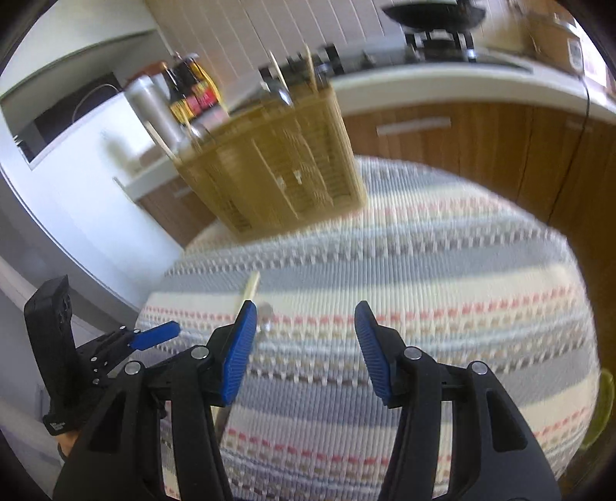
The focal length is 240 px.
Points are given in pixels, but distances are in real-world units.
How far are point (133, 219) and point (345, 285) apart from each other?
0.593m

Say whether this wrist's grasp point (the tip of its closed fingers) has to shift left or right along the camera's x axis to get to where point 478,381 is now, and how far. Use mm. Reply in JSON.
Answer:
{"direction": "right", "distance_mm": 57}

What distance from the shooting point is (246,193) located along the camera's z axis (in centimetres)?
24.7

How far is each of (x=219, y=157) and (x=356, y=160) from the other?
213mm

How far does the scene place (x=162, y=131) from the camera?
1.296 ft

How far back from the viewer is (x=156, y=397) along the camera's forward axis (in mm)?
61

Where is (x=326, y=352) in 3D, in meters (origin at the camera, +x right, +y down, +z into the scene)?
(0.017, 0.087, 0.191)

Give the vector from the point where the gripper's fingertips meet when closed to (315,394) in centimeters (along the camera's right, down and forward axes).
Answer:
(0.6, 8.2, 4.2)

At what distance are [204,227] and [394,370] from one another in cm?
62.0

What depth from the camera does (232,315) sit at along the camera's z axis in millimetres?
252

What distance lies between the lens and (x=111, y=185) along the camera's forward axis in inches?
17.25

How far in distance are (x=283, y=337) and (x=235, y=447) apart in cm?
12.5

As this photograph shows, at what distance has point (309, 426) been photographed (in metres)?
0.155

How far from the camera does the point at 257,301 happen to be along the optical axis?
0.250 meters

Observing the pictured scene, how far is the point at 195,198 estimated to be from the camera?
20.29 inches

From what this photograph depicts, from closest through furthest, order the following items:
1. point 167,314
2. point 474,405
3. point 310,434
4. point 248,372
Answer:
point 474,405 < point 310,434 < point 248,372 < point 167,314

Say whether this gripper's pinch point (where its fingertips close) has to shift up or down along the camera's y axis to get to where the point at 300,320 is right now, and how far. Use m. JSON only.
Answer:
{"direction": "down", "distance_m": 0.030}

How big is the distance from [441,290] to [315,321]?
0.387 feet

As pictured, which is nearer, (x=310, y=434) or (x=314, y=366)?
(x=310, y=434)

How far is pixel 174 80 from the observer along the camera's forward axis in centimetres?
55.5

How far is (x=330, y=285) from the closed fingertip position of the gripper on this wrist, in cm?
10.2

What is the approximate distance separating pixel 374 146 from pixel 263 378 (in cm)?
40.2

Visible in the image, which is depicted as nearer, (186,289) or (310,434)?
(310,434)

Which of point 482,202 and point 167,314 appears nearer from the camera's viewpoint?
point 482,202

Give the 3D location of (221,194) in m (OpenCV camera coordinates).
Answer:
(-0.096, -0.063, 0.249)

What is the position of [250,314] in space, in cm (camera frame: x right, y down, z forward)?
(-2.9, 3.1, 11.3)

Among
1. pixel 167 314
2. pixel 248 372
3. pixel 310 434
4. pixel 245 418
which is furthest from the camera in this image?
pixel 167 314
